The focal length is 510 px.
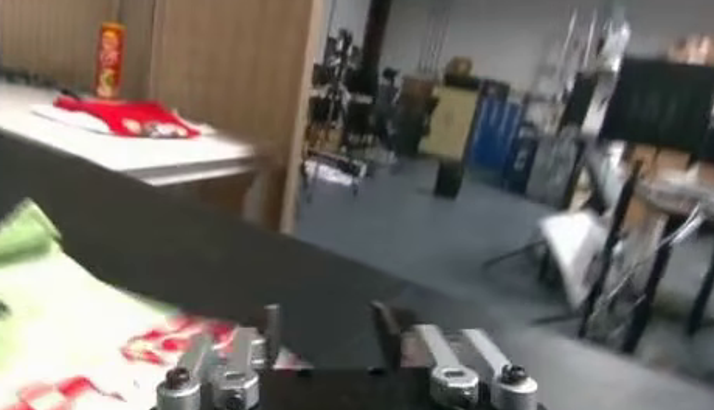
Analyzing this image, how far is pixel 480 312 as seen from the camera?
479mm

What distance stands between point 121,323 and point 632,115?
204.4 centimetres

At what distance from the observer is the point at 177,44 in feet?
4.855

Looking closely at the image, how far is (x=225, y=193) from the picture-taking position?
4.061ft

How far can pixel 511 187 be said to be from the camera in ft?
21.097

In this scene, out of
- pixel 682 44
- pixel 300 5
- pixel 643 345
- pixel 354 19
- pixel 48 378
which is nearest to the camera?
pixel 48 378

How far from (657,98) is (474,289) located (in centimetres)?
135.2

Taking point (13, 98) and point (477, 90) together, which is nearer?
point (13, 98)

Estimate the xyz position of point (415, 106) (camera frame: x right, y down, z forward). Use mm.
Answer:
(800, -1392, 7334)

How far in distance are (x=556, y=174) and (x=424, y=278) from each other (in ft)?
11.742

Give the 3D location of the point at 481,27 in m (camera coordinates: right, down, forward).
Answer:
(1.751, -2.523, 7.429)

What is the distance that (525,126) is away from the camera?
730.0 centimetres

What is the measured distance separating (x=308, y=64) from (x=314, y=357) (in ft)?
2.468

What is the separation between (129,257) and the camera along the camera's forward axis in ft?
1.413

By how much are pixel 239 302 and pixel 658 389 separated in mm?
330

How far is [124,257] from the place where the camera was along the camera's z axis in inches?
16.89

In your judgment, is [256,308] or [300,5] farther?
[300,5]

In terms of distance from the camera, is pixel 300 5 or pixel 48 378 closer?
pixel 48 378

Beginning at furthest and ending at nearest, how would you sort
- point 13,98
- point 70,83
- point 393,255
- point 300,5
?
point 393,255
point 70,83
point 300,5
point 13,98

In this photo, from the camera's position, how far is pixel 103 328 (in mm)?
256

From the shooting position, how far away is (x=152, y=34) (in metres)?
1.475

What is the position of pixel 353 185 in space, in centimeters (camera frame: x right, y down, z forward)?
(-4.9, -18.0, 476.9)

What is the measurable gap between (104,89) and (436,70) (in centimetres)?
690.8
